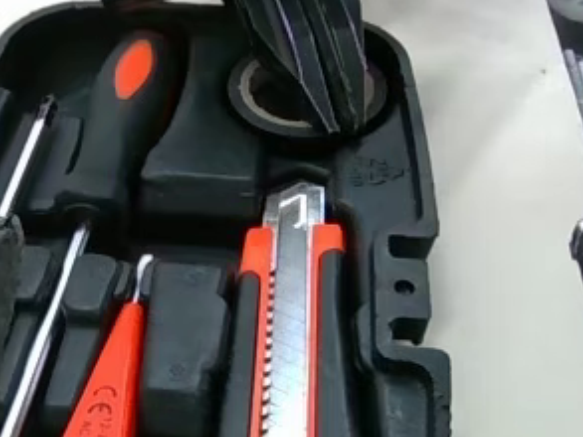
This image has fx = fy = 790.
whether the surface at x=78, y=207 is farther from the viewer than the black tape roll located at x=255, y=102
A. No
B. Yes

A. No

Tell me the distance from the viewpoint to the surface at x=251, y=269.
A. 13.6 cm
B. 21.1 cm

B. 21.1 cm

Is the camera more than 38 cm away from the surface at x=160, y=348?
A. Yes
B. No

B. No

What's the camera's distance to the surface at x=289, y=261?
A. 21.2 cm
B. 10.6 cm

A. 21.2 cm

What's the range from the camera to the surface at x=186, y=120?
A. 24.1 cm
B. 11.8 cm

A. 24.1 cm

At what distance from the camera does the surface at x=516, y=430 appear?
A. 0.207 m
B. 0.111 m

A. 0.207 m

